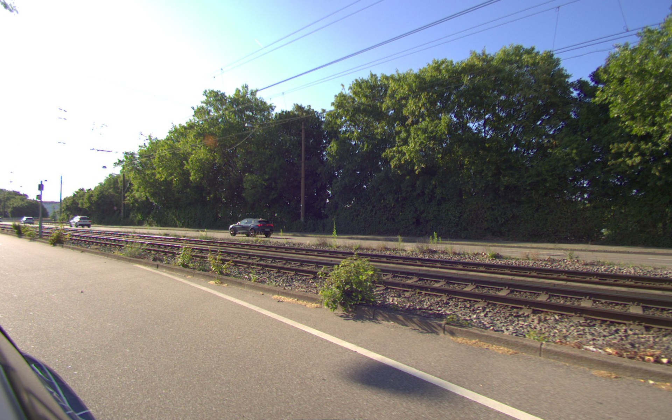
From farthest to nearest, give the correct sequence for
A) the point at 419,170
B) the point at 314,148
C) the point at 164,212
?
the point at 164,212, the point at 314,148, the point at 419,170

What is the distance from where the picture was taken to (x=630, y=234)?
20.5m

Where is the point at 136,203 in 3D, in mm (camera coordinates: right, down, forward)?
(-36058, -1018, 64687)

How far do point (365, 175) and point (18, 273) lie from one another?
27.4 metres

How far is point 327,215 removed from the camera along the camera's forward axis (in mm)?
36047

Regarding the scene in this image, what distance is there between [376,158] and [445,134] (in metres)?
13.8

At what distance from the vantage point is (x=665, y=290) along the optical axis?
267 inches

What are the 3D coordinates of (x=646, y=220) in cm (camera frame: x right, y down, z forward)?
(1808, 64, 1998)

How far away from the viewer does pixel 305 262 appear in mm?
10894

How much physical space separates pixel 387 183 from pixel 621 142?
1591 centimetres

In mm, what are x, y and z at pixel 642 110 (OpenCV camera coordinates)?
(18204, -5561, 20412)

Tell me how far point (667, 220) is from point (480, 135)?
13.5 metres

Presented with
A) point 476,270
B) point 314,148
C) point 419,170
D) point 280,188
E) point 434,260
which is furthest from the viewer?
point 314,148

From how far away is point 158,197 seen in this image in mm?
56422

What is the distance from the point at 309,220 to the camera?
39.8 metres

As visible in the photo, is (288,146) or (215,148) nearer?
(288,146)

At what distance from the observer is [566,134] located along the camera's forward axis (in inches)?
919

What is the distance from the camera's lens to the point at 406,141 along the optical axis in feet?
100

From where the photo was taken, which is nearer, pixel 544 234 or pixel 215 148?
pixel 544 234

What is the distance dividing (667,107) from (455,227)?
44.3 feet

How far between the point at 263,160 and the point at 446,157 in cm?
2015

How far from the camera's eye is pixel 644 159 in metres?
19.2

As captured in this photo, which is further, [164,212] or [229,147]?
[164,212]
